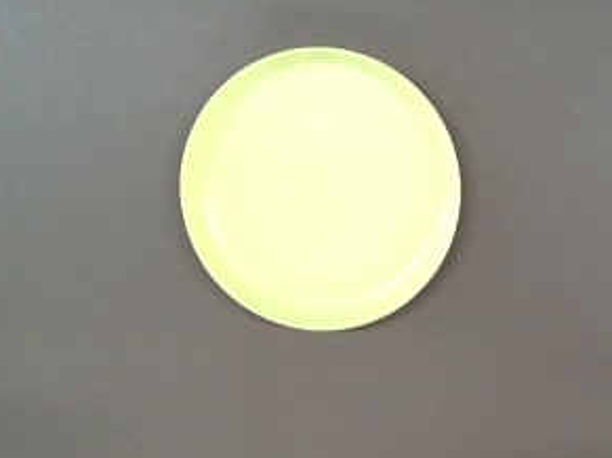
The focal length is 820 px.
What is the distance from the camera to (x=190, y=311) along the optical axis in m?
0.583

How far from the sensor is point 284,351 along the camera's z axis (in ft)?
1.889

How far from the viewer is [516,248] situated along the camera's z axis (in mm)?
550

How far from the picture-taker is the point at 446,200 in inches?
21.54

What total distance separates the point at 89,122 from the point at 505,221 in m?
0.290

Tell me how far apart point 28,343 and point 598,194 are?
0.414 metres

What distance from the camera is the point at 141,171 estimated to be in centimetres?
58.0

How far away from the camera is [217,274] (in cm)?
56.7

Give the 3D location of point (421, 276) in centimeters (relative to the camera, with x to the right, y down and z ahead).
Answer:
(7.9, 3.3, 55.1)

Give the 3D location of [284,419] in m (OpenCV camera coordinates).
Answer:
(-0.015, 0.137, 0.579)

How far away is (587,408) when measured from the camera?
21.57 inches

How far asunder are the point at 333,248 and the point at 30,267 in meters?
0.214

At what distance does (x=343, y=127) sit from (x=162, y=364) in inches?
8.29

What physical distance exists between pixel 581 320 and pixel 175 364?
288mm

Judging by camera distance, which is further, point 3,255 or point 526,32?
point 3,255

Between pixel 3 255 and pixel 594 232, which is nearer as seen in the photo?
pixel 594 232

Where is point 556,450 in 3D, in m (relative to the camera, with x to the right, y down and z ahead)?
(0.178, 0.158, 0.552)

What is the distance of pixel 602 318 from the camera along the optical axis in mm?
544

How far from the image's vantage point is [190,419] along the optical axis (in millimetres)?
588

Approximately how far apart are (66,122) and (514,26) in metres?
0.307

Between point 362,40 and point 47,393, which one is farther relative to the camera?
point 47,393
